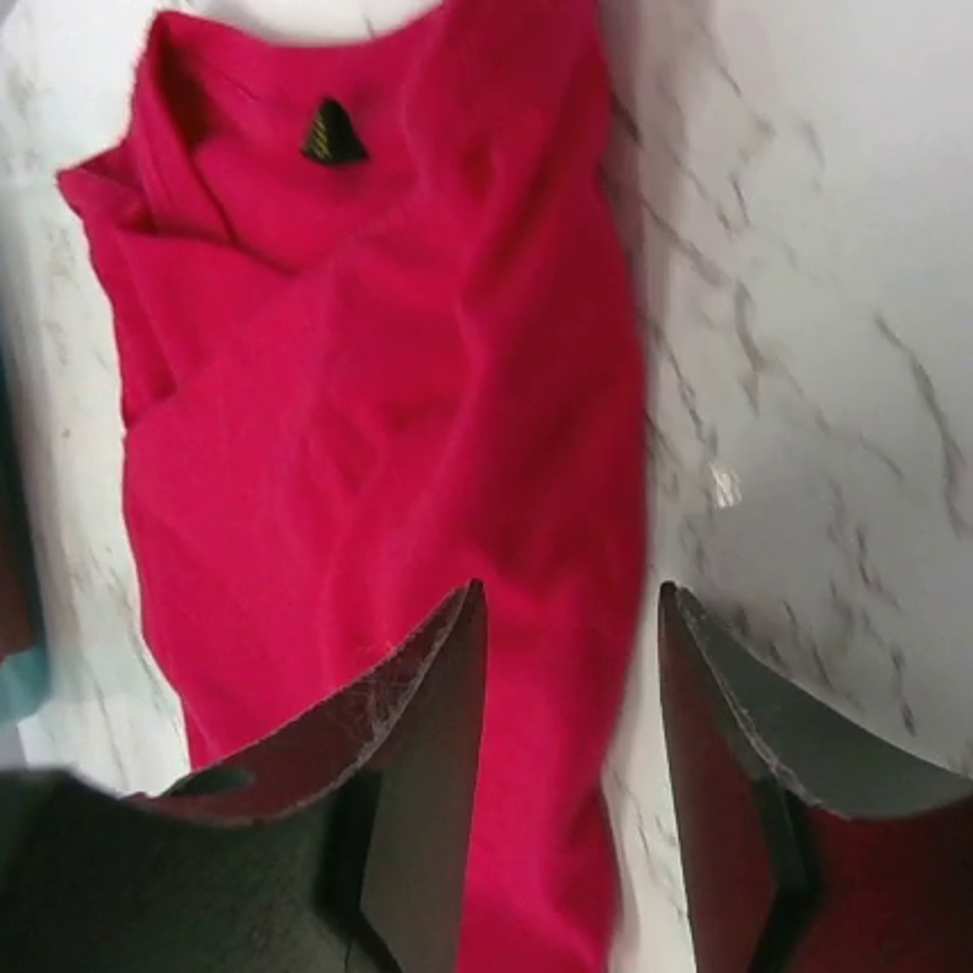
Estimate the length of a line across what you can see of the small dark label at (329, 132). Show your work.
Actual span: about 1.2 cm
Edges: (311, 124), (363, 146)
Apparent span = sqrt((363 - 311)^2 + (146 - 124)^2) = 56 px
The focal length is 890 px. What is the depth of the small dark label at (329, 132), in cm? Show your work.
Depth = focal length * actual span / apparent span = 890 * 1.2 / 56 = 19.1 cm
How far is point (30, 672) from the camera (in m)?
0.51
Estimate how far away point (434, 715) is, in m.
0.10
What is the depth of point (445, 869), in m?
0.10
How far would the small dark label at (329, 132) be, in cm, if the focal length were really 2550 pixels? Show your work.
Depth = focal length * actual span / apparent span = 2550 * 1.2 / 56 = 54.6 cm
